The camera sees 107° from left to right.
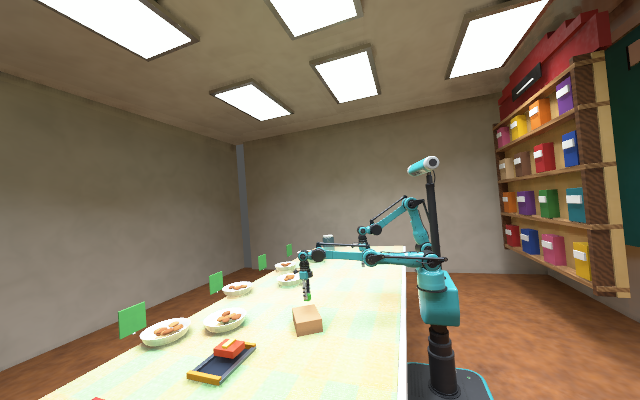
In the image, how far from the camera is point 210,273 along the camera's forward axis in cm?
539.0

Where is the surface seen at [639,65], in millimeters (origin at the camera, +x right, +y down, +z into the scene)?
(2993, -1260, 2240)

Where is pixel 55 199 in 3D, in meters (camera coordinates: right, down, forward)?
(-3.430, -0.006, 3.100)

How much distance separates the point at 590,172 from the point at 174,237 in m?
5.848

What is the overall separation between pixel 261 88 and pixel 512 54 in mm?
3382

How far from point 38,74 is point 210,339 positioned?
388.0 cm

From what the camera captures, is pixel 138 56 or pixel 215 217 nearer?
pixel 138 56

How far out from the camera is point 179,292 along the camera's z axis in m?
4.638

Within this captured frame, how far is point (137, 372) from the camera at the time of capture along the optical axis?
1.141m

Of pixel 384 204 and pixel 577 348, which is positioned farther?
pixel 384 204

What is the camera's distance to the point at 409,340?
256.7cm

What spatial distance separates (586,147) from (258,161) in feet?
18.634

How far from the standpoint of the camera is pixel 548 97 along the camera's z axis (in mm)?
2700

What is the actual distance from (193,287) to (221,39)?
178.69 inches

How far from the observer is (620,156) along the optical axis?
8.252ft

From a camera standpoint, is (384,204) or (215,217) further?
(215,217)

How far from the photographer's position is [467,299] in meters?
3.453

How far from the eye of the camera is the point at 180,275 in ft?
15.378

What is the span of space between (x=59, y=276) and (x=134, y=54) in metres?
2.932

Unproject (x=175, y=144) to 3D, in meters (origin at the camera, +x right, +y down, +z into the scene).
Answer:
(-2.913, -1.119, 4.820)

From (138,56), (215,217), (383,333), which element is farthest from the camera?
(215,217)

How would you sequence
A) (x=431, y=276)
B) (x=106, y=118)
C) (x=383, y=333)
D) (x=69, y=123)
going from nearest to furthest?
(x=383, y=333) < (x=431, y=276) < (x=69, y=123) < (x=106, y=118)

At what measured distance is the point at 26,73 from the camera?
2.831 meters
